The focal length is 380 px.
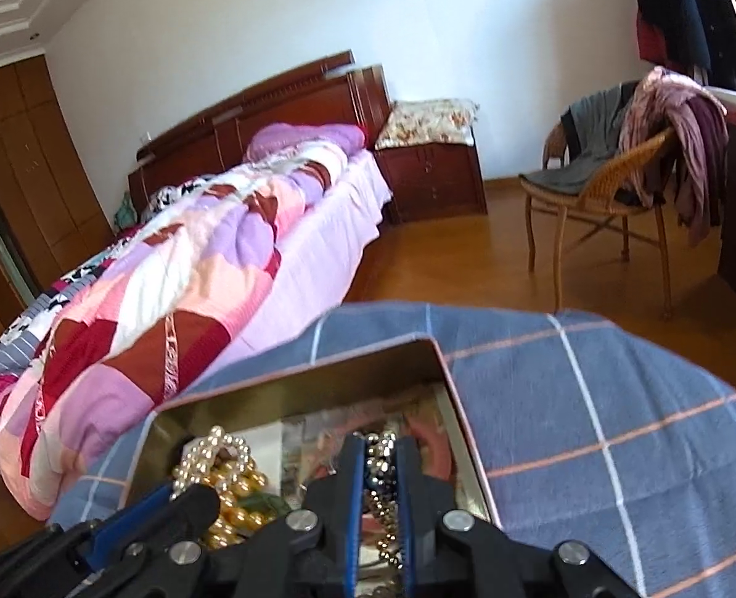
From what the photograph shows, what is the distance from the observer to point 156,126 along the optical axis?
2.33m

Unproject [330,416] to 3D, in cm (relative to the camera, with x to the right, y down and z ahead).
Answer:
(-2.4, 7.4, 23.1)

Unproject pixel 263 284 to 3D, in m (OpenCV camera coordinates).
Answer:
(-0.223, -0.034, 0.790)

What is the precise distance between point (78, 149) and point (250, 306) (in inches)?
131.31

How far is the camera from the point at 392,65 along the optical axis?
1905mm

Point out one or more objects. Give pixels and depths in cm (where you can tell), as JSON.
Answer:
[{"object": "blue checked cloth", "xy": [662, 457], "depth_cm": 13.4}, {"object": "pink tin box", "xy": [474, 463], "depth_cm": 13.7}, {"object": "dark bead bracelet", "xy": [378, 475]}]

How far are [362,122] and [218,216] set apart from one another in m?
1.33

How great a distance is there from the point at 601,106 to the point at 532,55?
3.405 feet

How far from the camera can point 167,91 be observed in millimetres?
2170

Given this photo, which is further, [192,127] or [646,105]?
[192,127]

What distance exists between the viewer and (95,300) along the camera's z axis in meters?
0.75

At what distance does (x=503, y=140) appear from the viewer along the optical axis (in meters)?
2.03

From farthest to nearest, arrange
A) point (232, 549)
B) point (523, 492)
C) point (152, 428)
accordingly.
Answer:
point (152, 428) > point (523, 492) > point (232, 549)

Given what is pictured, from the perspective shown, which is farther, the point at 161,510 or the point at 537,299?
the point at 537,299

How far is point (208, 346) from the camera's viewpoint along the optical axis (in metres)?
0.60

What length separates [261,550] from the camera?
6.1 cm

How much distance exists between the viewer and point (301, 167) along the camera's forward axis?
1.37 meters

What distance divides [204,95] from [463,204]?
187.9 centimetres
